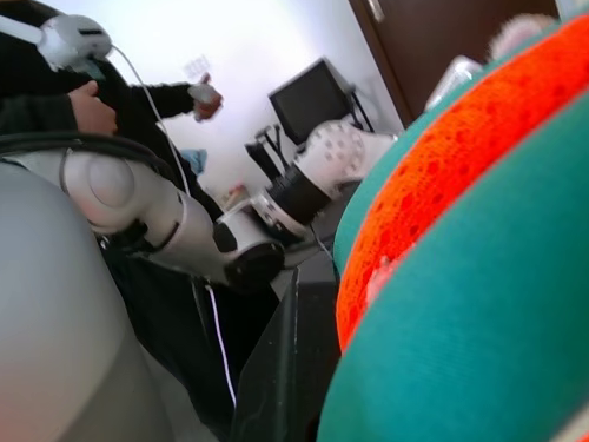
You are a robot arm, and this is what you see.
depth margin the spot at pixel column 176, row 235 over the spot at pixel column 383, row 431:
38.6 cm
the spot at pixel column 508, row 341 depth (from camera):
4.5 cm
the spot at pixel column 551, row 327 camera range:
4.4 cm
